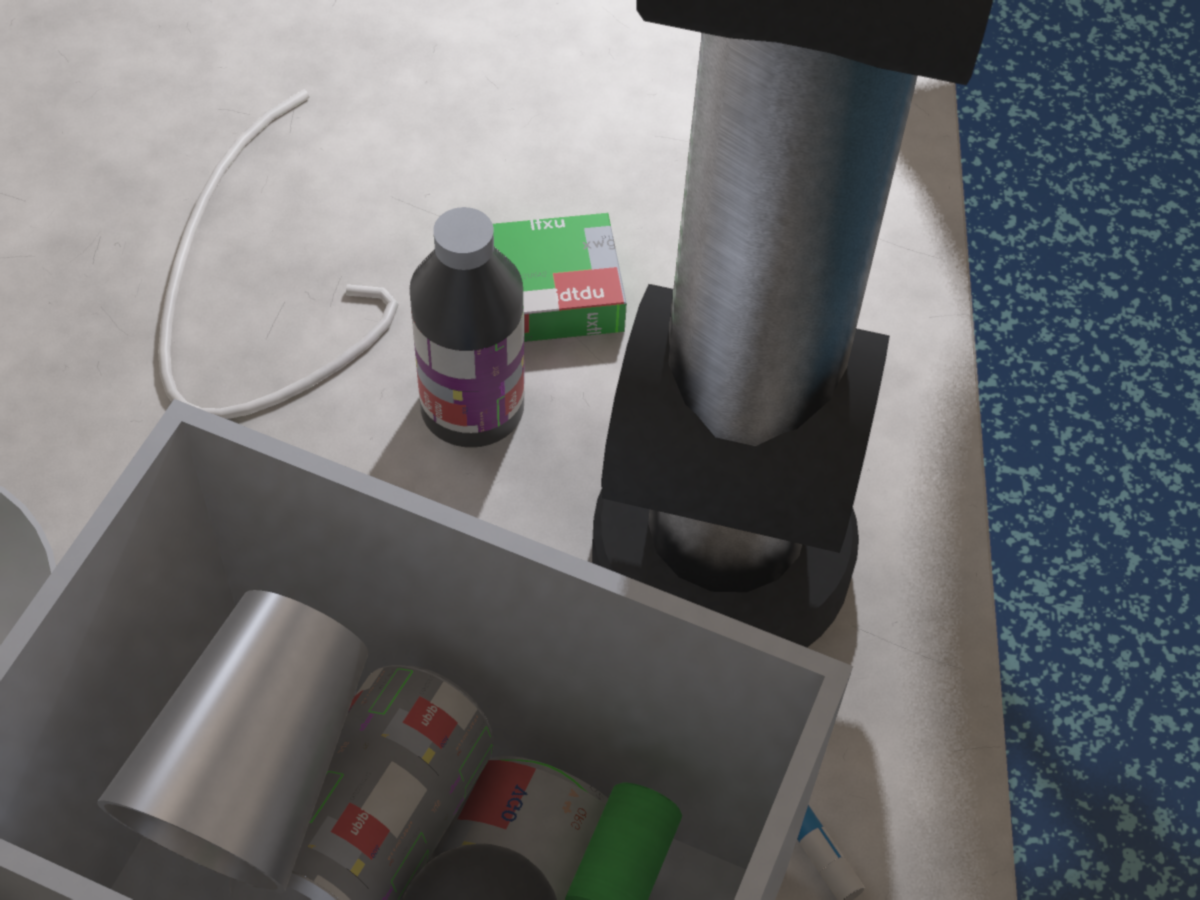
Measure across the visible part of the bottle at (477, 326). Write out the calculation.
Real span ≈ 5.7 cm
Edges: (413, 330), (523, 324)
Span in pixels = sqrt((523 - 413)^2 + (330 - 324)^2) = 110 px
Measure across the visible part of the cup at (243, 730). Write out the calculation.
Real span ≈ 6.6 cm
Edges: (173, 695), (326, 772)
Span in pixels = sqrt((326 - 173)^2 + (772 - 695)^2) = 171 px
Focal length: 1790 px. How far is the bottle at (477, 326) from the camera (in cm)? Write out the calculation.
Distance from the camera = focal length * real span / span in pixels = 1790 * 5.7 / 110 = 92.8 cm
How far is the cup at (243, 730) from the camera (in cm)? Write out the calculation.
Distance from the camera = focal length * real span / span in pixels = 1790 * 6.6 / 171 = 69.1 cm
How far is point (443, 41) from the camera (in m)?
1.178
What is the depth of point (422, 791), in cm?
75.2
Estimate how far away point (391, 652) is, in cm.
83.8
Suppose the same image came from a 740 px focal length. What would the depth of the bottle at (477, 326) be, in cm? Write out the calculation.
Distance from the camera = focal length * real span / span in pixels = 740 * 5.7 / 110 = 38.3 cm
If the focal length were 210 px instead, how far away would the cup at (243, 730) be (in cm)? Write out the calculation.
Distance from the camera = focal length * real span / span in pixels = 210 * 6.6 / 171 = 8.1 cm
